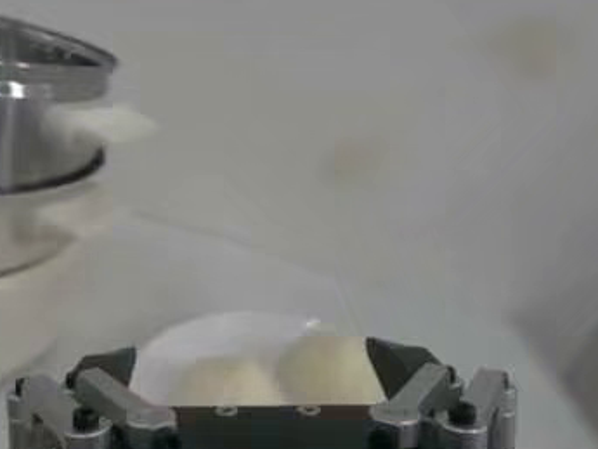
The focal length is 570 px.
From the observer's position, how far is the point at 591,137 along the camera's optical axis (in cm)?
71.0

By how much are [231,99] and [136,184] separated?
0.158 m

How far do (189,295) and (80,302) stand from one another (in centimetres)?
14.0

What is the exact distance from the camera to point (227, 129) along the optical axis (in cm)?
67.8

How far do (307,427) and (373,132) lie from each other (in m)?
0.563

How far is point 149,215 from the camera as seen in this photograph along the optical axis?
0.704m

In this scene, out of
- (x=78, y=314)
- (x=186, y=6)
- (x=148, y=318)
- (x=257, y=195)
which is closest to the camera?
(x=78, y=314)

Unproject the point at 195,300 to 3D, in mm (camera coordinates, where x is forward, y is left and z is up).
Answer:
(586, 109, -79)

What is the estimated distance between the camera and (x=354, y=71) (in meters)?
0.668

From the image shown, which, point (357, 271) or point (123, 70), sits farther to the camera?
point (357, 271)

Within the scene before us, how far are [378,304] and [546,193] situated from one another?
0.794 feet

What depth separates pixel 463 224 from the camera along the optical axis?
73.5 centimetres

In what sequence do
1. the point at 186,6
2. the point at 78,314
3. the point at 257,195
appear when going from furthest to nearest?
1. the point at 257,195
2. the point at 186,6
3. the point at 78,314

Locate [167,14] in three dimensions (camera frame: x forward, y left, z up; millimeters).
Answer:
(642, 152, 241)

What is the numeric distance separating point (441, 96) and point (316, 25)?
0.544 feet

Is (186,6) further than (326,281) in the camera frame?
No

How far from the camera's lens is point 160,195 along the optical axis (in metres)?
0.697

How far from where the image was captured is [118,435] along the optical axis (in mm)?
150

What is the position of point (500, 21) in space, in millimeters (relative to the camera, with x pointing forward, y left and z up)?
(660, -220, 224)

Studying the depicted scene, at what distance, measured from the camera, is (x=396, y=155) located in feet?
2.300

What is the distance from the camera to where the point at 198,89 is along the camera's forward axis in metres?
0.663

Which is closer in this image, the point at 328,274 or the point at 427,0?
the point at 427,0

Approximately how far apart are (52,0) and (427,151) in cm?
47.7
